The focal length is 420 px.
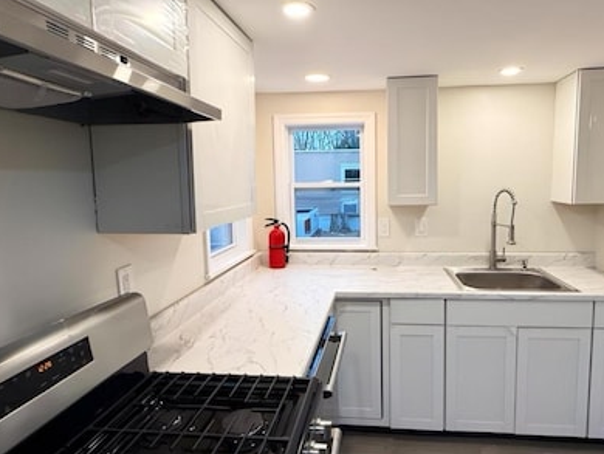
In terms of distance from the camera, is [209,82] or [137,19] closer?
[137,19]

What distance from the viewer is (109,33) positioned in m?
1.02

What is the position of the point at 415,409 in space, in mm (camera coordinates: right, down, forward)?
(681, 1073, 2429)

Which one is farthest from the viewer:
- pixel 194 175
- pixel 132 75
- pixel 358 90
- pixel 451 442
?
pixel 358 90

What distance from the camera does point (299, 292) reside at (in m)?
2.38

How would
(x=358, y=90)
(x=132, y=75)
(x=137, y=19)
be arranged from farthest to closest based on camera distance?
(x=358, y=90)
(x=137, y=19)
(x=132, y=75)

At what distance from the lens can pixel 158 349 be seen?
5.26 ft

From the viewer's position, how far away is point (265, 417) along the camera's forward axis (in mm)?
1130

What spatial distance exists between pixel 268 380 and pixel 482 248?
2.12 meters

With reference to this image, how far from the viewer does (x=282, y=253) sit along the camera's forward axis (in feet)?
9.95

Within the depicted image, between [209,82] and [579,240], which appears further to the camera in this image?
[579,240]

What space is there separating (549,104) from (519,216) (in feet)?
2.56

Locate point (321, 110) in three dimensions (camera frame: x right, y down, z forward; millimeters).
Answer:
(155, -835, 3005)

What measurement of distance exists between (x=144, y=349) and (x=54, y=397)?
336 mm

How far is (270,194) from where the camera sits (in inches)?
124

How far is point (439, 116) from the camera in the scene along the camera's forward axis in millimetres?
2835

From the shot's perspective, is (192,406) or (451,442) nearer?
(192,406)

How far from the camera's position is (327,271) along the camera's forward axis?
2.88 meters

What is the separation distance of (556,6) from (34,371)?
6.50ft

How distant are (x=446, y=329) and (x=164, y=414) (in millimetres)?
1672

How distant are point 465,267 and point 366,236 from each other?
2.40ft

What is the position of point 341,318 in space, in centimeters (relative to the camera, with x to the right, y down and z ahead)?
(24, 53, 244)

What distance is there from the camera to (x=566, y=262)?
2.75 metres
